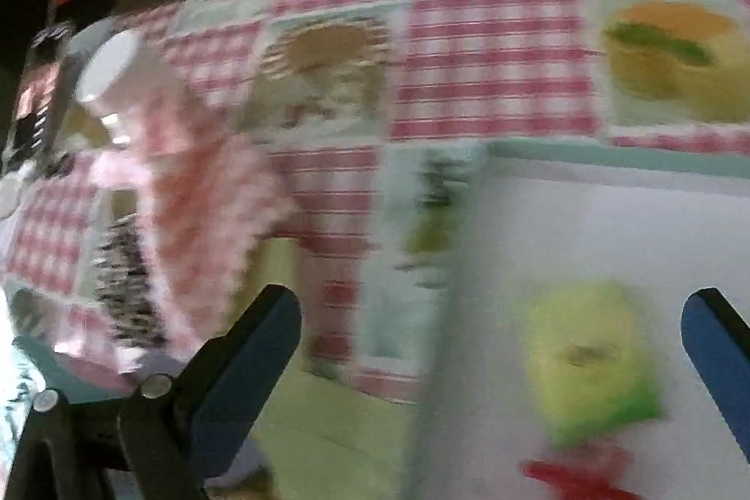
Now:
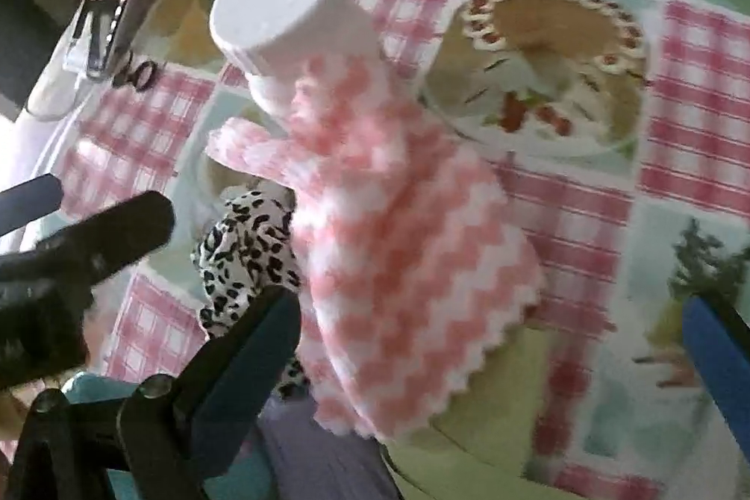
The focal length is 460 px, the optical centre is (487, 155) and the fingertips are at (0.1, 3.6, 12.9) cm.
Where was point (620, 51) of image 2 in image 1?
[372, 48]
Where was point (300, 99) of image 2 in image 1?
[131, 124]
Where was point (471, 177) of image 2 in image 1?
[237, 150]
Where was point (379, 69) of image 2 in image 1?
[174, 93]
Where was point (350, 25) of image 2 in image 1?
[157, 74]
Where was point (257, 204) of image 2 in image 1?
[134, 219]
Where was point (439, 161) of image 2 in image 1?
[220, 146]
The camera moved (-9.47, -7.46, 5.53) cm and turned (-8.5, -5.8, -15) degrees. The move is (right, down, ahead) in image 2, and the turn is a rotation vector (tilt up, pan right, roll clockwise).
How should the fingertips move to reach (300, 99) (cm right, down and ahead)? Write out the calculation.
Match in image 1: (131, 124)
Lens distortion: too large to triangulate
Estimated depth ≈ 15.1 cm
Right of the camera ≈ -6.6 cm
Down from the camera ≈ -1.9 cm
Offset = (right, down, depth) − fingertips = (-6.6, -1.9, 15.1) − (0.1, 3.6, 12.9) = (-6.7, -5.5, 2.2) cm
Between the fingers? no
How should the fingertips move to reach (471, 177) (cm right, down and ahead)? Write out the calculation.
Match in image 1: (237, 150)
Lens distortion: too large to triangulate
Estimated depth ≈ 16.9 cm
Right of the camera = (x − centre x) × depth ÷ focal length = (471 − 487) × 16.9 ÷ 460 = -0.6 cm
Down from the camera = (y − centre y) × depth ÷ focal length = (177 − 155) × 16.9 ÷ 460 = 0.8 cm
Offset = (right, down, depth) − fingertips = (-0.6, 0.8, 16.9) − (0.1, 3.6, 12.9) = (-0.7, -2.8, 4.0) cm
Between the fingers? no
